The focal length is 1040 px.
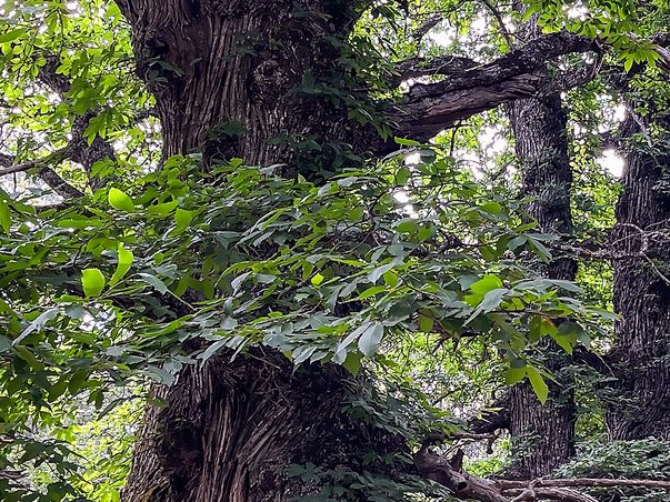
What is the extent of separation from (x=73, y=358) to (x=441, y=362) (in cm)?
862

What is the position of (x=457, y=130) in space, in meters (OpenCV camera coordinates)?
(1.42, -1.34, 12.11)

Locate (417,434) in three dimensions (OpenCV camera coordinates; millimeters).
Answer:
(461, 1019, 5658)

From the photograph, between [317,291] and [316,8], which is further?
[316,8]

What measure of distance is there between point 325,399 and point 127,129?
140 inches

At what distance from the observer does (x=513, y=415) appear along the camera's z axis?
12.4 meters

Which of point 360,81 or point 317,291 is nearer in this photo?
point 317,291

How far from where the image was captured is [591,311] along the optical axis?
18.7 feet

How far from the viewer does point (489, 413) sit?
1263cm

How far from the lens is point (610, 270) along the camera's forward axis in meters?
12.4

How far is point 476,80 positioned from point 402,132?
0.69 m

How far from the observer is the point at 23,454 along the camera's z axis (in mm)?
4370

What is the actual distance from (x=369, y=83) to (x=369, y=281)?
3.26m

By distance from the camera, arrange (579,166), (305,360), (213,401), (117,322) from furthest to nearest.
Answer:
(579,166)
(213,401)
(117,322)
(305,360)

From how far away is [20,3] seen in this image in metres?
8.51

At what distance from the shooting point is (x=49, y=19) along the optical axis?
27.7 feet

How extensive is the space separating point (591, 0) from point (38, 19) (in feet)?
13.8

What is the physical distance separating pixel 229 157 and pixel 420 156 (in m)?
1.09

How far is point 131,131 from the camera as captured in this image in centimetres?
914

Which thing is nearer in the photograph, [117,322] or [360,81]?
[117,322]

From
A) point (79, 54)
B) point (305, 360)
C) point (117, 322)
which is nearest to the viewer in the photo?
point (305, 360)

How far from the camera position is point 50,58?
7.97 meters

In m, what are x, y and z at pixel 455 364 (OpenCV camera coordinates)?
(1.25, 1.18, 10.60)
